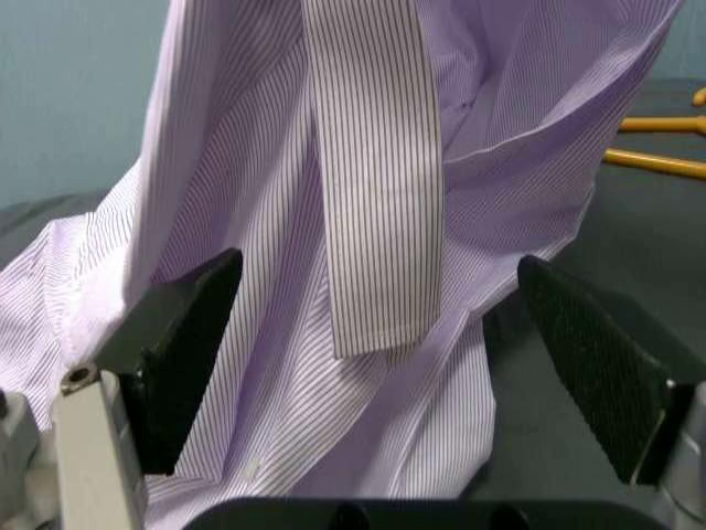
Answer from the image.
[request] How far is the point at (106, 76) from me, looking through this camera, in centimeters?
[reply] 59.2 centimeters
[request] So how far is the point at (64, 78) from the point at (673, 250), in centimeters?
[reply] 82.2 centimeters
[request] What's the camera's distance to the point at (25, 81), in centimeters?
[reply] 58.9 centimeters
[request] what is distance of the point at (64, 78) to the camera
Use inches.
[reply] 23.2 inches
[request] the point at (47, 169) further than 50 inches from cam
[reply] No
